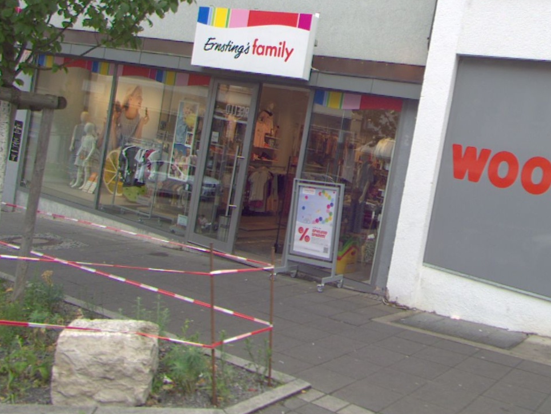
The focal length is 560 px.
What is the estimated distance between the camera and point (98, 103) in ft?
40.3

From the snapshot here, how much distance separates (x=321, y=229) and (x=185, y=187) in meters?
3.95

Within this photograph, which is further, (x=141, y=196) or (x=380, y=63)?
(x=141, y=196)

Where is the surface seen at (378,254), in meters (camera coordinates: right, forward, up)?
(1.36, 7.37, -0.60)

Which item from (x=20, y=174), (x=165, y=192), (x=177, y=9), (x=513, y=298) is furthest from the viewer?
(x=20, y=174)

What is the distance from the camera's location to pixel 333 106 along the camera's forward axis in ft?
24.7

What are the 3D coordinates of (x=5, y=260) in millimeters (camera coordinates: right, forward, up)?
(-3224, 7602, -616)

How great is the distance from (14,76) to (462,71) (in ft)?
14.6

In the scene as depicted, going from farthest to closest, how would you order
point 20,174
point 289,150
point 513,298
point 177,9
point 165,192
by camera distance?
1. point 289,150
2. point 20,174
3. point 165,192
4. point 513,298
5. point 177,9

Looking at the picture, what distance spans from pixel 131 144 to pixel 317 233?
5610mm

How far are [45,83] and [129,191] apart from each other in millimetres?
2649

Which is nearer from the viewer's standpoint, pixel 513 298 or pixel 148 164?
pixel 513 298

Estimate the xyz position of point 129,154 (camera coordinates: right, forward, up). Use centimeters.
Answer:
(-240, 1011, 86)

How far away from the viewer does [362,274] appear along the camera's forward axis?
8737 millimetres

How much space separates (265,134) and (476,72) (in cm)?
725

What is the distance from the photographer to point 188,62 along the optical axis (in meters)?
8.71

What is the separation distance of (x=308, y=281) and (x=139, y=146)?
4.69m

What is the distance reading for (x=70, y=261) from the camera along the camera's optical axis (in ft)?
25.7

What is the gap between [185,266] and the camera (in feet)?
26.3

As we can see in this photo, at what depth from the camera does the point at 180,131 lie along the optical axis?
31.8ft

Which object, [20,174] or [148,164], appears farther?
[20,174]

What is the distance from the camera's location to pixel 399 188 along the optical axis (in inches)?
272

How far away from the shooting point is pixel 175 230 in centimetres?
939
